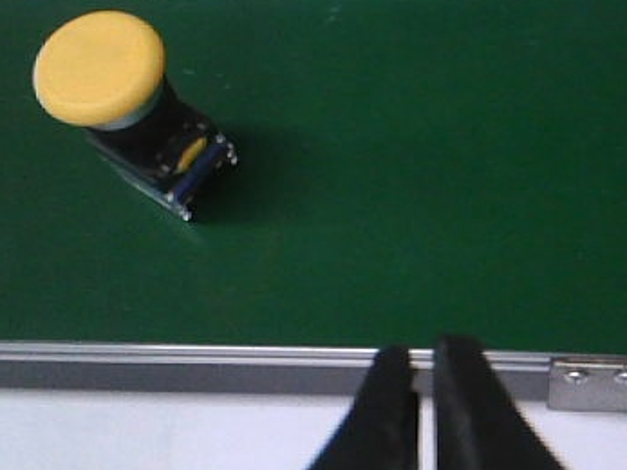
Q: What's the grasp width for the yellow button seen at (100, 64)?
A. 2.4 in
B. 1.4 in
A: B
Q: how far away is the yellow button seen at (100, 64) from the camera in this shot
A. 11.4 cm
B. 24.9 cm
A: B
